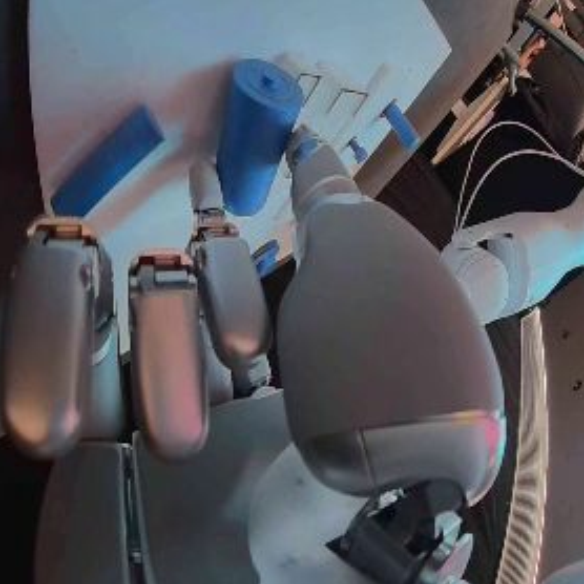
> Can you measure the surface at (x=179, y=19) to the flat blue bar @ (x=106, y=162) in millimeters? Tell me briefly.
Roughly 52mm in a straight line.
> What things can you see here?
A grey robot hand, several blue pieces, a white board, another pale robot arm and some thin white cables are in view.
> Is the blue cylinder @ (x=257, y=137) farther from the camera than the surface at (x=179, y=19), or is it the other way around? Tell me briefly.
That's the blue cylinder @ (x=257, y=137).
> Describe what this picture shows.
A robot hand with grey, rounded finger segments reaches over a pale work surface, with its fingertips at an upright blue piece.
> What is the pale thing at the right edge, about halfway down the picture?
Part of a robot arm
